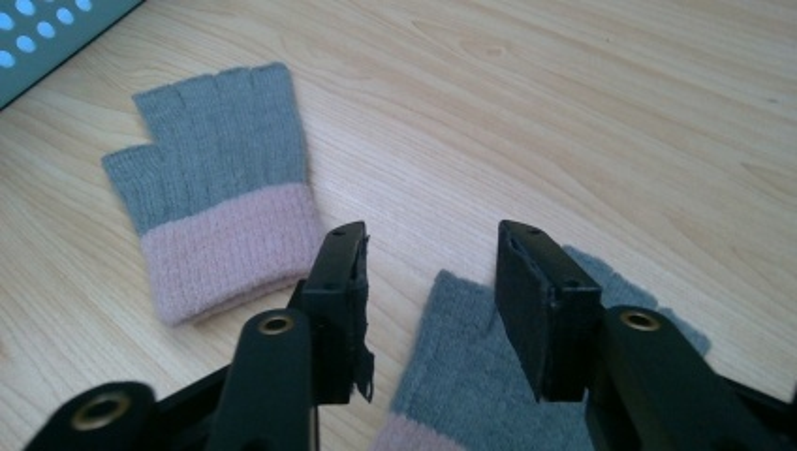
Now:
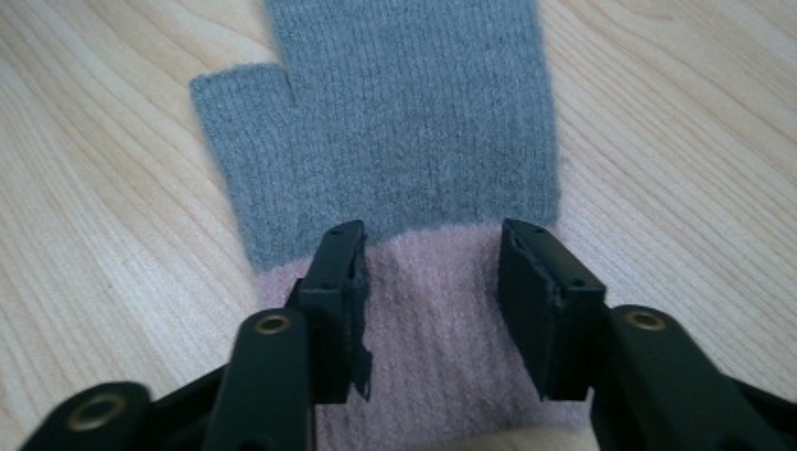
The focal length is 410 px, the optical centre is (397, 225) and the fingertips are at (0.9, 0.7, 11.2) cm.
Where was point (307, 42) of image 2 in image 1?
[166, 129]
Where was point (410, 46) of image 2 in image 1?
[223, 120]
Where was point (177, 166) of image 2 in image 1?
[100, 207]
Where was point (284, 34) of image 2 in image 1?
[154, 128]
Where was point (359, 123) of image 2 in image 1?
[197, 161]
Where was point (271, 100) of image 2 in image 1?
[149, 160]
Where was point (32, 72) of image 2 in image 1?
[11, 179]
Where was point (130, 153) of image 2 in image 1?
[72, 207]
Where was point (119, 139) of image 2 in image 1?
[65, 202]
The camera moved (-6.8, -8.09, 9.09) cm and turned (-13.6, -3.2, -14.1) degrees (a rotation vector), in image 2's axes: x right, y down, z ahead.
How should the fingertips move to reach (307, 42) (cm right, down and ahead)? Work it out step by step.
In image 1: (166, 129)
Lens distortion: small
With the camera's turn undone = (166, 129) rotated by (13.6, 3.2, 14.1) degrees = (217, -34)
Parallax in x = 217 − 307 = -90 px
Pixels from centre = 217 − 397 = -180 px
Depth = (focal length × move right − pixels from centre × move ahead) / parallax = (410 × (-6.8) − (-180) × 9.09) / (-90) = (-2788 − (-1636.2)) / (-90) = -1151.8 / (-90) = 12.8 cm
Right of the camera = (x − centre x) × depth / focal length = (307 − 397) × 12.8 / 410 = -2.8 cm
Down from the camera = (y − centre y) × depth / focal length = (42 − 225) × 12.8 / 410 = -5.7 cm
From the fingertips = (right, down, depth) − fingertips = (-2.8, -5.7, 12.8) − (0.9, 0.7, 11.2) = (-3.7, -6.4, 1.6) cm
If I closed now, would that point be between the fingertips? no
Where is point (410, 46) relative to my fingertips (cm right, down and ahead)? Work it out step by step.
In image 1: (223, 120)
Lens distortion: small
With the camera's turn undone = (223, 120) rotated by (13.6, 3.2, 14.1) degrees = (278, -30)
Parallax in x = 278 − 410 = -132 px
Pixels from centre = 278 − 397 = -119 px
Depth = (focal length × move right − pixels from centre × move ahead) / parallax = (410 × (-6.8) − (-119) × 9.09) / (-132) = (-2788 − (-1081.71)) / (-132) = -1706.29 / (-132) = 12.9 cm
Right of the camera = (x − centre x) × depth / focal length = (410 − 397) × 12.9 / 410 = 0.4 cm
Down from the camera = (y − centre y) × depth / focal length = (46 − 225) × 12.9 / 410 = -5.6 cm
From the fingertips = (right, down, depth) − fingertips = (0.4, -5.6, 12.9) − (0.9, 0.7, 11.2) = (-0.5, -6.3, 1.7) cm
If I closed now, would that point be between the fingertips? no
